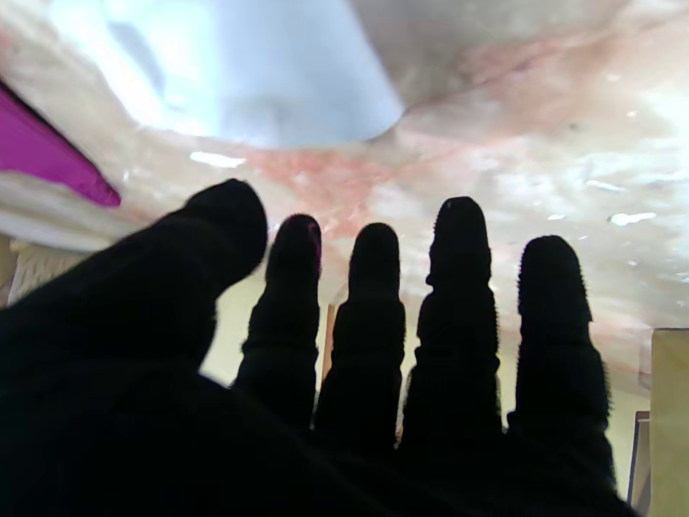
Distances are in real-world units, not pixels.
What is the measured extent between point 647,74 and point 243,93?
0.420 feet

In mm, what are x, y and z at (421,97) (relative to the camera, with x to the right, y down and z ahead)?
(24, -51, 125)

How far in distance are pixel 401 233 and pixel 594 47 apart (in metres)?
0.129

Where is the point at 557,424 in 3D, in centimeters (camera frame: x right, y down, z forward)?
(5.4, 4.2, 10.1)

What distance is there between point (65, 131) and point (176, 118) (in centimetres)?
11.1

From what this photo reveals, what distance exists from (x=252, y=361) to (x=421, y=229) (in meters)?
0.120

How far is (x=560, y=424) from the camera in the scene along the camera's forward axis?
0.332 feet

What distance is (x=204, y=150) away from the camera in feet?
0.672

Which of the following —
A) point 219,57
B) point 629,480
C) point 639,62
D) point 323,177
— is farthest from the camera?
point 629,480

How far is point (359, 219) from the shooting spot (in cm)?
21.6

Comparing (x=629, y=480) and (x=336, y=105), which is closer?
(x=336, y=105)

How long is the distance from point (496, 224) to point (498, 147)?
0.165ft

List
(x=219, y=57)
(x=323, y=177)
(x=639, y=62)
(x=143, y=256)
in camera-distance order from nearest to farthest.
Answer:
(x=143, y=256) → (x=639, y=62) → (x=219, y=57) → (x=323, y=177)

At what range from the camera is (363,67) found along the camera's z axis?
0.122 meters

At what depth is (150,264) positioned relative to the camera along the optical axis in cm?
6.3

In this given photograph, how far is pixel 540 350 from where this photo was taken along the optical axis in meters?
0.108

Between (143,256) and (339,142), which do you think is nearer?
(143,256)

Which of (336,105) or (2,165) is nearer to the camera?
(336,105)

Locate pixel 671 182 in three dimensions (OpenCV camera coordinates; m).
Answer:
(0.102, -0.024, 0.123)

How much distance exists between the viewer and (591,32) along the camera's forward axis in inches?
3.58

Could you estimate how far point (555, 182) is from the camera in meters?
0.141

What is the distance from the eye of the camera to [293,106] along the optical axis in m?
0.149

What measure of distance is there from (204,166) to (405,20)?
0.152 meters
